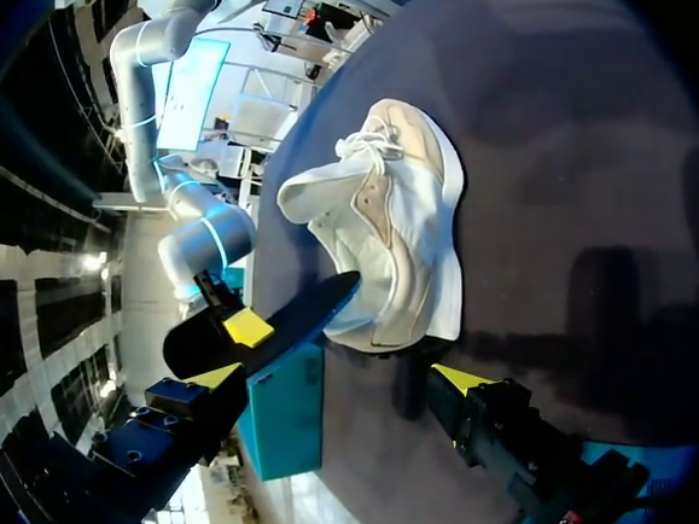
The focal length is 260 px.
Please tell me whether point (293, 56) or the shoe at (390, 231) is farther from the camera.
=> point (293, 56)
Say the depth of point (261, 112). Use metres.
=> 3.426 metres
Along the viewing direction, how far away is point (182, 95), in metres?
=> 1.392 metres
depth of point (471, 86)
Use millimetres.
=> 211 millimetres
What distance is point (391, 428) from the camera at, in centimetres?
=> 27.9 centimetres
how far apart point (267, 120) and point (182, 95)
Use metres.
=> 2.479 metres
